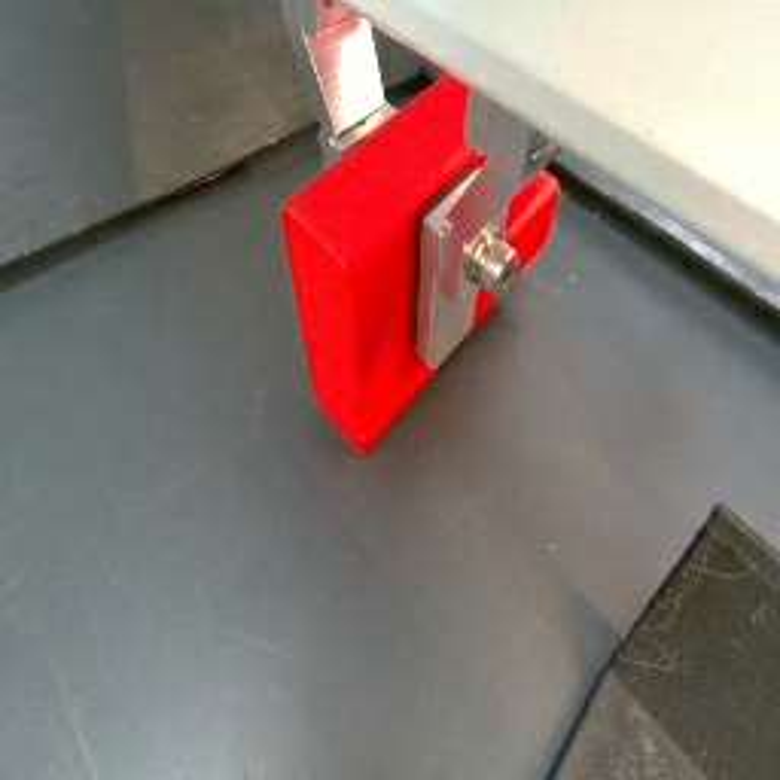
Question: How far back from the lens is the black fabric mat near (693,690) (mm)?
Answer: The depth is 110 mm.

